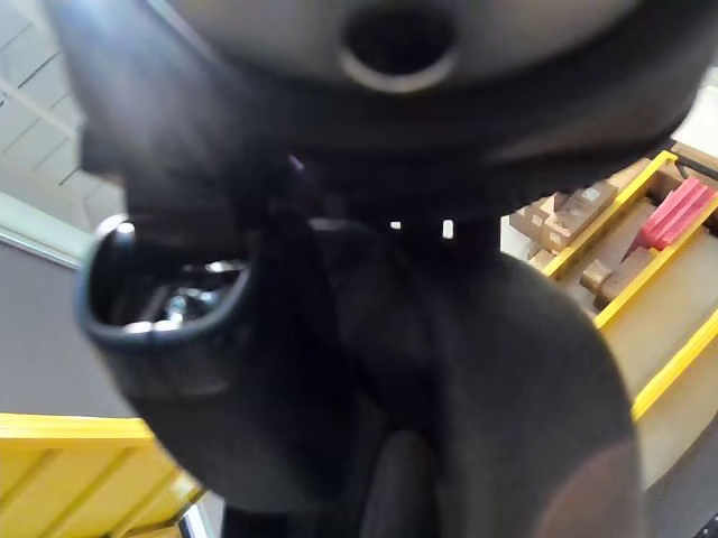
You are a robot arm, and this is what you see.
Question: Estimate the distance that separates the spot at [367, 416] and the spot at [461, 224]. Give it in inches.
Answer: 1.8

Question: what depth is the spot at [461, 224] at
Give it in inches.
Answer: 3.0

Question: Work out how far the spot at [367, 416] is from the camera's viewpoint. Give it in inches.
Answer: 2.7

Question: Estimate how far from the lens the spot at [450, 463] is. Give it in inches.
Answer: 2.6

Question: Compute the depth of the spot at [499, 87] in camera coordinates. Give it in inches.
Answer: 1.9

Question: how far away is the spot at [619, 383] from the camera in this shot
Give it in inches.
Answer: 3.0

